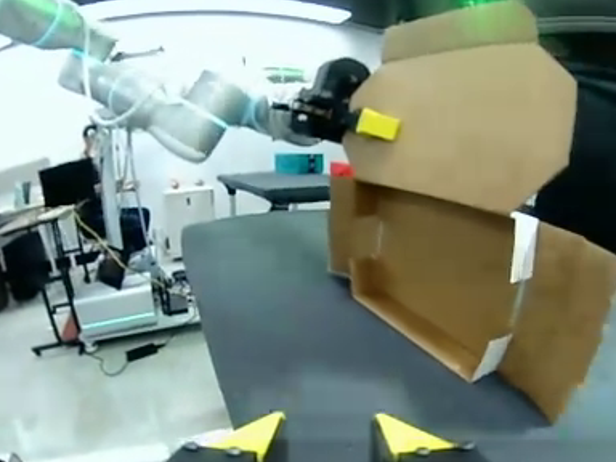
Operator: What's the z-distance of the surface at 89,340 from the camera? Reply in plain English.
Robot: Measured from the camera, the surface at 89,340 is 141.2 centimetres away.
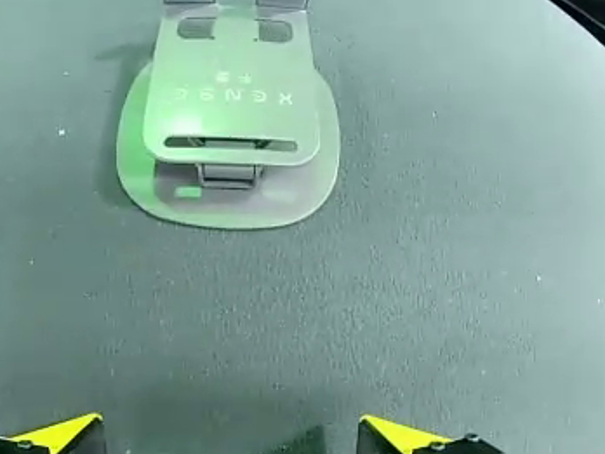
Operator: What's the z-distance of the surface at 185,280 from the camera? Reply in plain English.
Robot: Measured from the camera, the surface at 185,280 is 11.5 centimetres away.
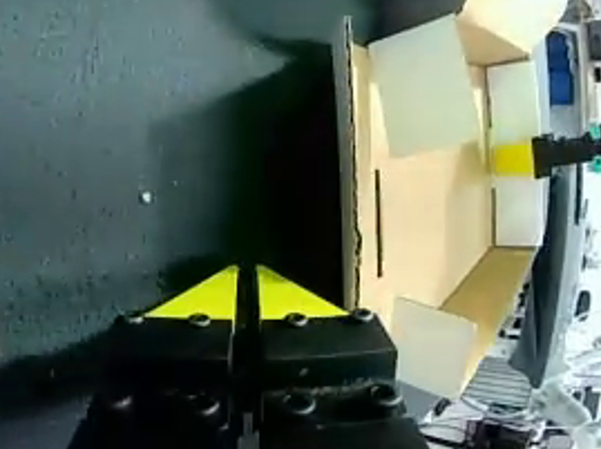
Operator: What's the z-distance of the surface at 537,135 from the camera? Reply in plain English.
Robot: Measured from the camera, the surface at 537,135 is 29.6 centimetres away.
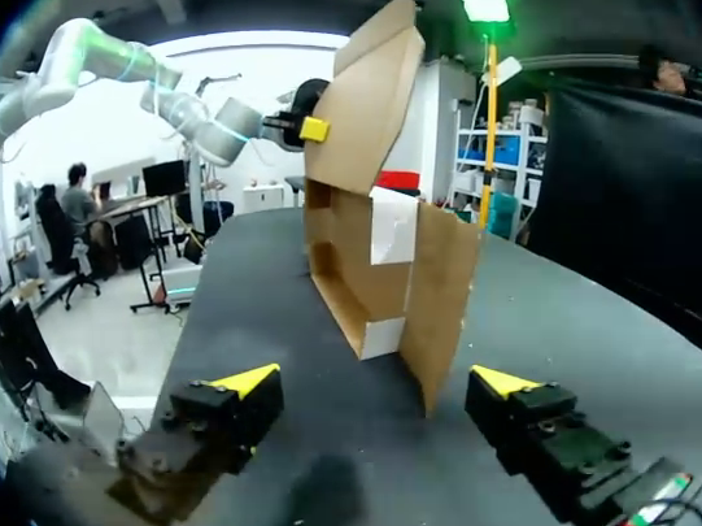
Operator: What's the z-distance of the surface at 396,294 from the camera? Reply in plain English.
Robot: Measured from the camera, the surface at 396,294 is 23.3 centimetres away.
